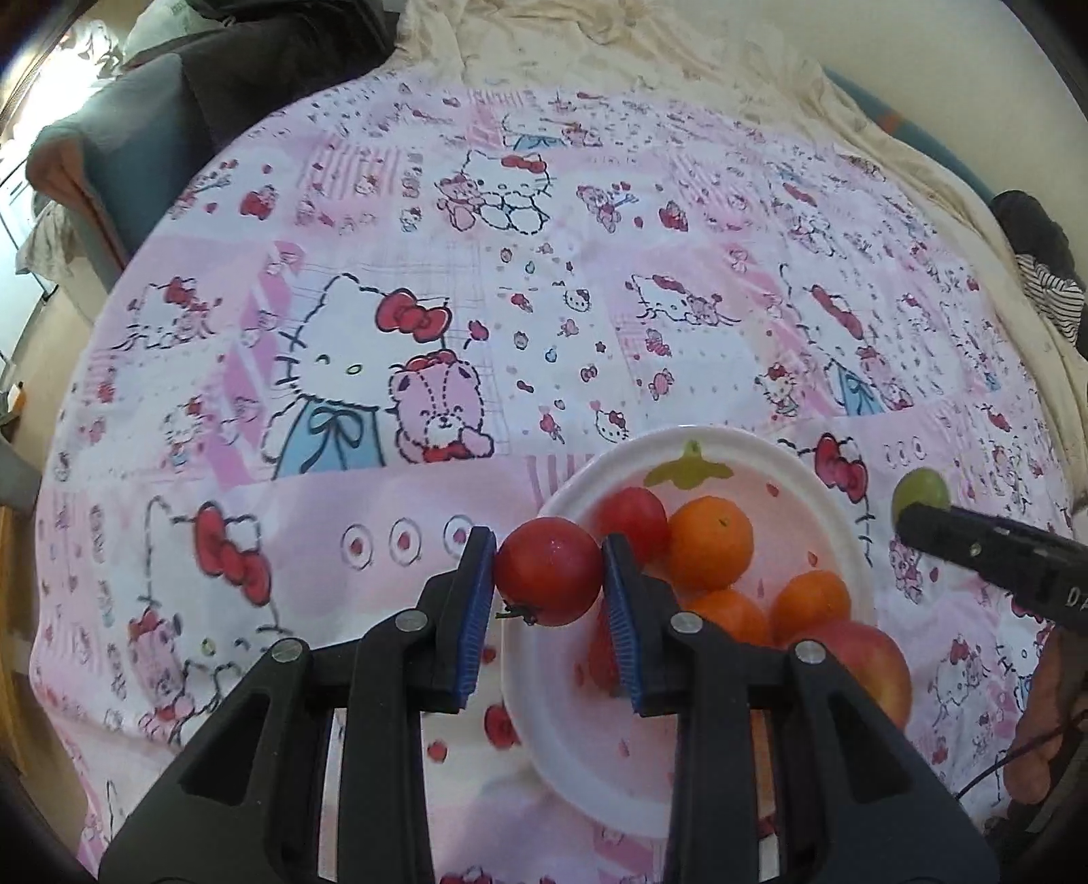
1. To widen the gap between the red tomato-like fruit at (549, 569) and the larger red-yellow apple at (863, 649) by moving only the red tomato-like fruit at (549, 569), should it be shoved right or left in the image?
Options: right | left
left
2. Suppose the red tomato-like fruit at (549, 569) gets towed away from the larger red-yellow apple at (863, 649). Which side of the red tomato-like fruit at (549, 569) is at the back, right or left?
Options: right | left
right
